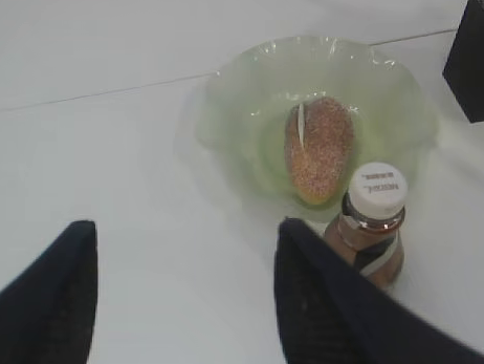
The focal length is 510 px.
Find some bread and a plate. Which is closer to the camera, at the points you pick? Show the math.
Bread: pixel (317, 163), depth ~ 45.5 cm
Plate: pixel (283, 73), depth ~ 56.4 cm
Compare the depths: 45.5 < 56.4
Closer: bread
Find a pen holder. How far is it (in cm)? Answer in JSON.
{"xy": [476, 73], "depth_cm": 49.6}
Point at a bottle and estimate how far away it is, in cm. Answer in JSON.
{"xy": [361, 234], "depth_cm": 32.7}
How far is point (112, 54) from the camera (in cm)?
67.1
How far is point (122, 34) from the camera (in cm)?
69.4
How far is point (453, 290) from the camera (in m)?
0.420
